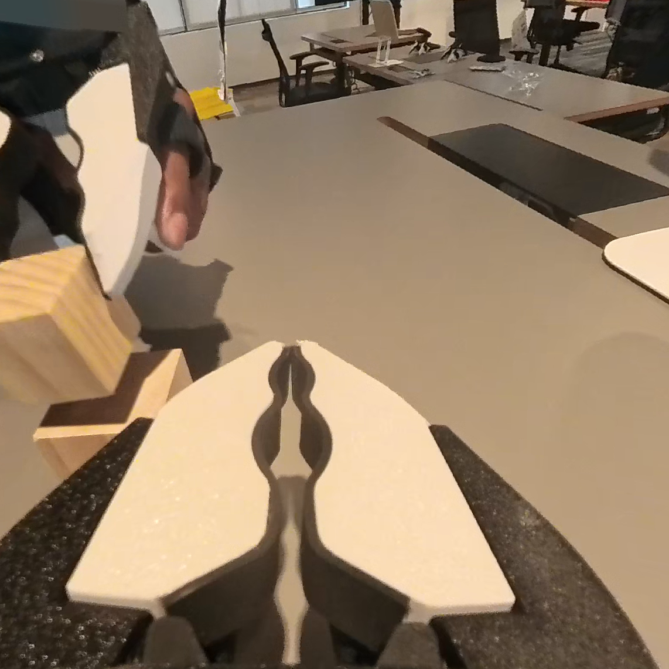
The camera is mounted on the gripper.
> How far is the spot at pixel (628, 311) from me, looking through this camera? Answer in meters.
0.300 meters
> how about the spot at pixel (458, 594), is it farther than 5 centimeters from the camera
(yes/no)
Yes
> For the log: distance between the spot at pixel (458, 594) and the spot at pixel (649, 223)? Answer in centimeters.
40.7 centimeters
